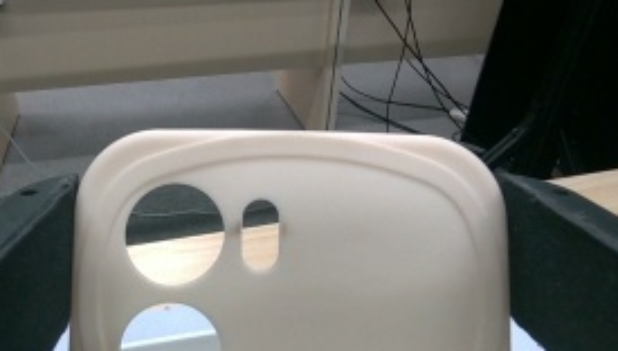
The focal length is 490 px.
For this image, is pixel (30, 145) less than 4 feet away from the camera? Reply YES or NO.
NO.
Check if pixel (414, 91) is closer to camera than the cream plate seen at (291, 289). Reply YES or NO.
NO.
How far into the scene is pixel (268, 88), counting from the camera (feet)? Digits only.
7.4
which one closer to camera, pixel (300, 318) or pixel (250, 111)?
pixel (300, 318)
